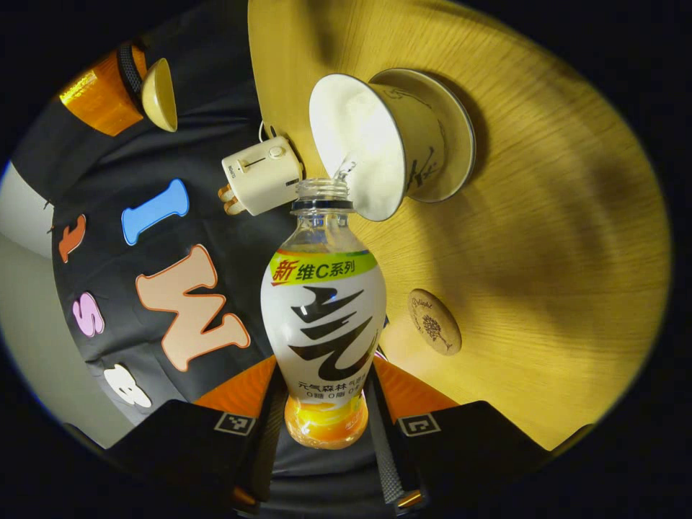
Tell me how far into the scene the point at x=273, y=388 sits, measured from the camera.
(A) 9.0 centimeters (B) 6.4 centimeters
A
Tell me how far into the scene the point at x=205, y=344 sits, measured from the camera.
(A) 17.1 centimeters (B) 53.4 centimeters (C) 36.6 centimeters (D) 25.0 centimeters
B
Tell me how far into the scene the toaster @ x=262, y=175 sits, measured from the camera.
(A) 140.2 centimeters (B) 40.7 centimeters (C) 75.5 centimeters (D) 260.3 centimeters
B
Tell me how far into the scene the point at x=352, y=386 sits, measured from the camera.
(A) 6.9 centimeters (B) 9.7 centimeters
B
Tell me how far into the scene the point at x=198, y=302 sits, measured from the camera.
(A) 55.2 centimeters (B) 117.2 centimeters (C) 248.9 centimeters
A
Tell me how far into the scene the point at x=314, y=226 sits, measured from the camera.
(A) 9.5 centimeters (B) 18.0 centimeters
A
